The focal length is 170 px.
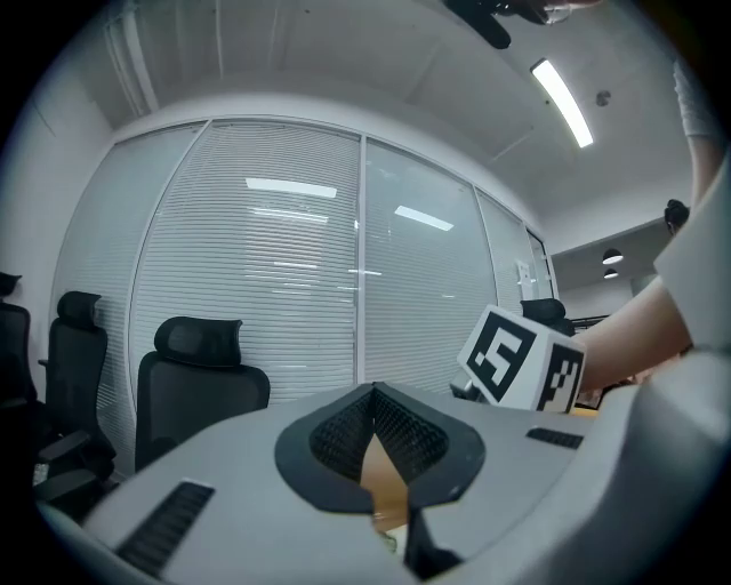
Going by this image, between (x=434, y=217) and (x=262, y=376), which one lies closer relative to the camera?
(x=262, y=376)

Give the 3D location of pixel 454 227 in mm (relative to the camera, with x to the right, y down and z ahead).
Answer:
(593, -455, 1082)

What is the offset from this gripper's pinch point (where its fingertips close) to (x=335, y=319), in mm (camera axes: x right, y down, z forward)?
(-148, 56, 605)

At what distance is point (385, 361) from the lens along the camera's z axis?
0.76 metres

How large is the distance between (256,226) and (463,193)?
59.90 inches

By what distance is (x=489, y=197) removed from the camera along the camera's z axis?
1400mm

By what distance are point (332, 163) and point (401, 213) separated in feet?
1.62

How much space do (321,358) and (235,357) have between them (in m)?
0.33

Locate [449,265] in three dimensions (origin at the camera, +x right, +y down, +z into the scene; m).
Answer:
(0.498, -0.172, 0.997)

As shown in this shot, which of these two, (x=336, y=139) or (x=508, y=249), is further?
(x=508, y=249)

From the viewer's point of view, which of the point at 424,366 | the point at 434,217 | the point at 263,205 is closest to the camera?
the point at 263,205

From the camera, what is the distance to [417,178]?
3.472ft

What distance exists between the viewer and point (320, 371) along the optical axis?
0.66 meters

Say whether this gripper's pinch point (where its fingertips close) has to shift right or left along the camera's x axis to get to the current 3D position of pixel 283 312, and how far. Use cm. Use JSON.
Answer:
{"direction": "left", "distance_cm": 34.7}

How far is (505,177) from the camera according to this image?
5.794 ft

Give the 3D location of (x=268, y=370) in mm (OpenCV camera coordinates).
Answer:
(-388, 302, 586)

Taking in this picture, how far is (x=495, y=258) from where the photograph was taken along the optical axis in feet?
3.98

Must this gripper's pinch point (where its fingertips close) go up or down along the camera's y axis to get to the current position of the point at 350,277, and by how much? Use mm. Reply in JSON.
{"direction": "up", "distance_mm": 127}

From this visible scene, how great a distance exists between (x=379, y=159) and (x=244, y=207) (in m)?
0.88

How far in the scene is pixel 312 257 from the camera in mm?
724

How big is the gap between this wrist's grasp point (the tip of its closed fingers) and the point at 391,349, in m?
0.70

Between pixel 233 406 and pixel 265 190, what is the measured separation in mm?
895

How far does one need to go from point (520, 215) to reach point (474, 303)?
5.682 ft

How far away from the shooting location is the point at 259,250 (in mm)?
648

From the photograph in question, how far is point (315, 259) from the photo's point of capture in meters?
0.73

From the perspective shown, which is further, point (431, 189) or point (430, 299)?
point (431, 189)

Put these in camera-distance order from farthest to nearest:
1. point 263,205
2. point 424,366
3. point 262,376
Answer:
1. point 424,366
2. point 263,205
3. point 262,376
